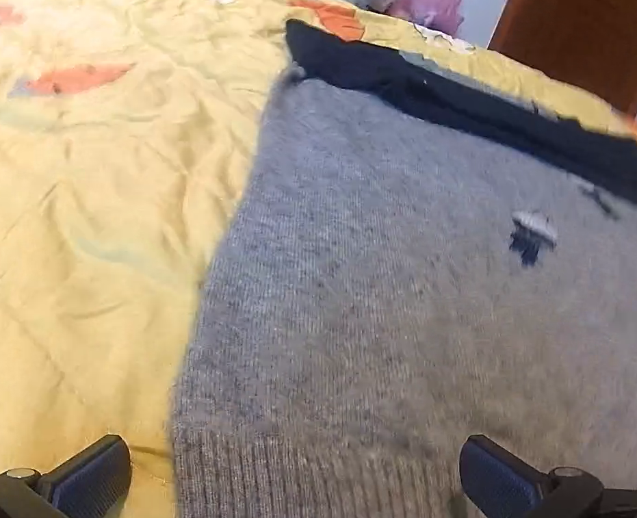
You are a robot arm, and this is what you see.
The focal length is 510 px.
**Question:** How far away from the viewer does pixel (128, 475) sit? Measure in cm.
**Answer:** Looks like 12.4 centimetres.

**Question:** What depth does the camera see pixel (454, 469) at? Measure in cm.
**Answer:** Roughly 15.6 centimetres.

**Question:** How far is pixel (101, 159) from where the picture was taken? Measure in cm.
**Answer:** 24.2 centimetres.

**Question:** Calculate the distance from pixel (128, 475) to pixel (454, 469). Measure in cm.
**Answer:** I'd say 10.4 centimetres.

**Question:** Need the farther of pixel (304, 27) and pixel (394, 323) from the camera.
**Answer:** The farther one is pixel (304, 27).

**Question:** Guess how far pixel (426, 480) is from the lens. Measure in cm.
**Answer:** 15.1 centimetres.

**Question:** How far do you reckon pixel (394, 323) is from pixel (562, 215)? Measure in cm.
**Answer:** Just about 21.1 centimetres.

